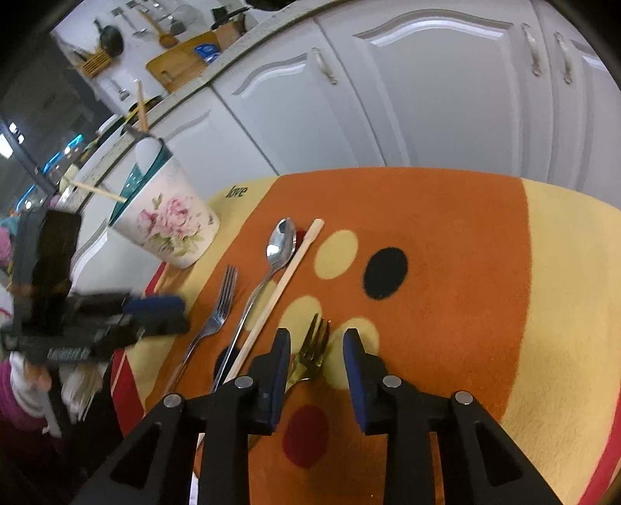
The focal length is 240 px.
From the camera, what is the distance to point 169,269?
0.307m

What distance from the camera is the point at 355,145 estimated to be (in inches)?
22.87

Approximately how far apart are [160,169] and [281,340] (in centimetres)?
22.2

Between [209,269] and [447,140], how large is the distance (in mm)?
541

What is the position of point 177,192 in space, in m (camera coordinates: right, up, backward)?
(-0.147, 0.091, -0.221)

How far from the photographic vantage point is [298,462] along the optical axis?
0.099 meters

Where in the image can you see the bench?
(563, 272)

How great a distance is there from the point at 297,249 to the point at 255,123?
704 millimetres

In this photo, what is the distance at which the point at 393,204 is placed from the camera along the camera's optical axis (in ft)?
0.548

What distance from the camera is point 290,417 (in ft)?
0.384

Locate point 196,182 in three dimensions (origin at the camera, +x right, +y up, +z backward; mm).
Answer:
(-363, 292, -645)

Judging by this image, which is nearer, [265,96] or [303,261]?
[303,261]

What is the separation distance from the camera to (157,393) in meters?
0.179

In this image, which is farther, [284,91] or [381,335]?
[284,91]

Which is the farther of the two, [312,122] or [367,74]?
[312,122]

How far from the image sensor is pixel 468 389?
84 mm

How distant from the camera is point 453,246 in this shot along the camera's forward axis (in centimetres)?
12.6

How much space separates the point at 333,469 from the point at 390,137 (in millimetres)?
628
